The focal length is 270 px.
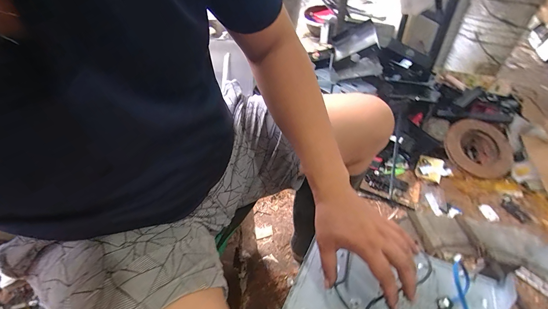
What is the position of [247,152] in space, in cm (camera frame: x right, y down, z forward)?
(-4.5, -0.4, 46.3)

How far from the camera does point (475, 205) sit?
968mm

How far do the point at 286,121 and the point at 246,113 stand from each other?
13.1 centimetres

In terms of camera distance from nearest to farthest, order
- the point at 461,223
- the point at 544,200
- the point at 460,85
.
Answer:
the point at 461,223 < the point at 544,200 < the point at 460,85

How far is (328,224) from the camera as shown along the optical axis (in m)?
0.335

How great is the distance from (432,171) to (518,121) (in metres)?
0.452

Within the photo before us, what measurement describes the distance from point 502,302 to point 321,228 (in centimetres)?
26.0

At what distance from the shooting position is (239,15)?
313mm

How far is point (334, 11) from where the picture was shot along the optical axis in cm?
153.9

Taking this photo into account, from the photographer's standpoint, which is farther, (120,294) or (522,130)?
(522,130)

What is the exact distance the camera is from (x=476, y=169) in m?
1.036

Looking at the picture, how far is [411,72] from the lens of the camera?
1197 mm

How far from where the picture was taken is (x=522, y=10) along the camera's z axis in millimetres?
1289

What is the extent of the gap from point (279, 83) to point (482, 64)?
161.4 cm

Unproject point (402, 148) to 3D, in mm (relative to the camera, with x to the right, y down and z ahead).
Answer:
(523, -25, 1090)

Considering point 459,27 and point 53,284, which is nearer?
point 53,284

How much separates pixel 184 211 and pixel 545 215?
3.805 ft

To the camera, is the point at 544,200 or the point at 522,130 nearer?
the point at 544,200

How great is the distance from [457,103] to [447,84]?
192 mm

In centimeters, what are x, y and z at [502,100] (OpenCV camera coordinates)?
(103.8, -24.3, 121.9)

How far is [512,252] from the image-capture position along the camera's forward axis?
419 millimetres

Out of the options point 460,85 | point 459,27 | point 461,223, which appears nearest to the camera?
point 461,223

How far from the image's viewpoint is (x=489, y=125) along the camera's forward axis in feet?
3.591
